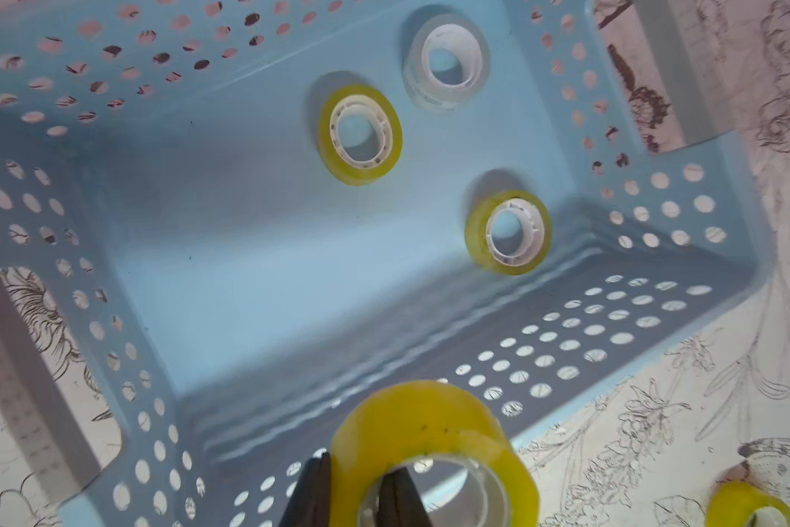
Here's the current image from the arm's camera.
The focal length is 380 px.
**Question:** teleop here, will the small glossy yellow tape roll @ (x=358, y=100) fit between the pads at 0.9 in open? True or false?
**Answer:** False.

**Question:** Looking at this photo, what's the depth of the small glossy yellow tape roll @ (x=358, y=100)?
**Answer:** The depth is 20.1 cm.

